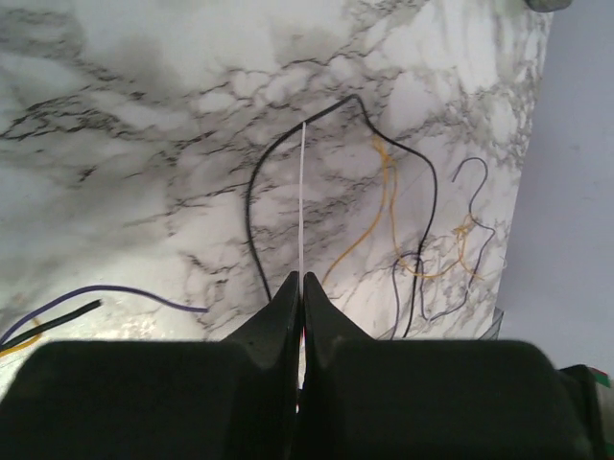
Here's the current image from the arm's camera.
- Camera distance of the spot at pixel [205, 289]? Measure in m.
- 0.191 m
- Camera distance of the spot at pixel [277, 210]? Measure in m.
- 0.216 m
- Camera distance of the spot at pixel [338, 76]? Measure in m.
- 0.229 m
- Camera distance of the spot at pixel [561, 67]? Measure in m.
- 0.608 m
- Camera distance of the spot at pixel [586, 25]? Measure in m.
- 0.580 m
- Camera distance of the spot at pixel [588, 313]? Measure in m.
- 0.639 m
